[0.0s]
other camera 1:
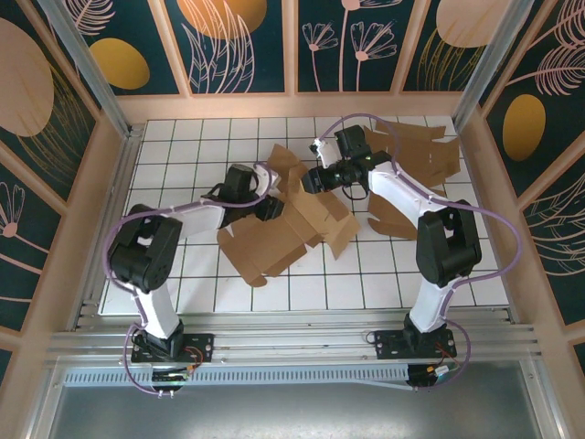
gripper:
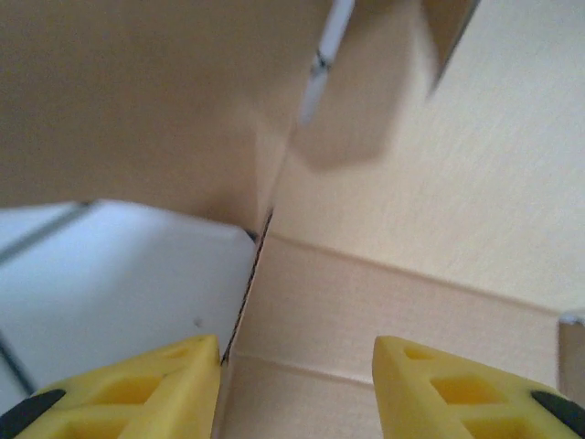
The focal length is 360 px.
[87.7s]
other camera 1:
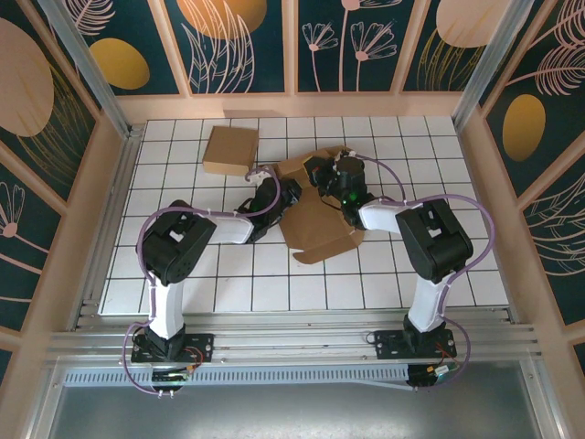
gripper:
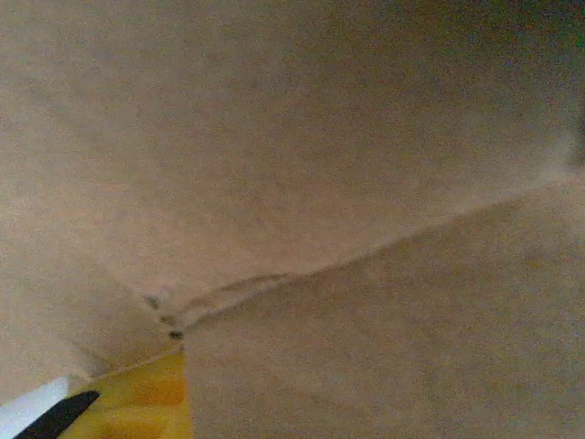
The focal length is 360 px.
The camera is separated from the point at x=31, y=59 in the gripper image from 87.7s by 105 mm.
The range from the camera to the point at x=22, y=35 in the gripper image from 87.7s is 104 mm.
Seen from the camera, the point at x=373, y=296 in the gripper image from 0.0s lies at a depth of 164 mm.
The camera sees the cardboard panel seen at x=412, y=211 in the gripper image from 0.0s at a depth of 138 mm.
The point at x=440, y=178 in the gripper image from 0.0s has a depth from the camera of 123 mm.
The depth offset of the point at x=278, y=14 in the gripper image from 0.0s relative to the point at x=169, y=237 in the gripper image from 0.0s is -70 mm.
